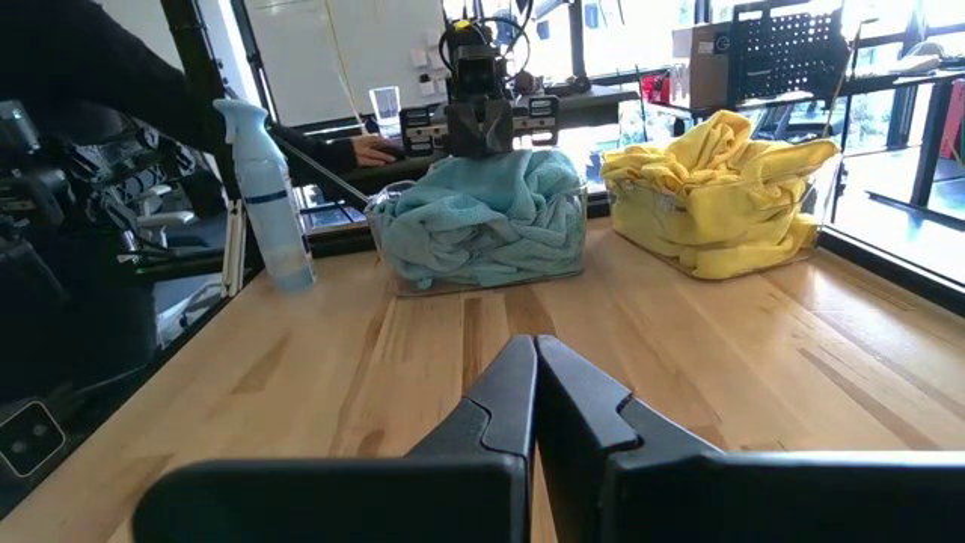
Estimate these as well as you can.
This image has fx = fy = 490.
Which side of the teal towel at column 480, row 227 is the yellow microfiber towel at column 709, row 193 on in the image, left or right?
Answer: right
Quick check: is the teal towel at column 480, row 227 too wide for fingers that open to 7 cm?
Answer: yes
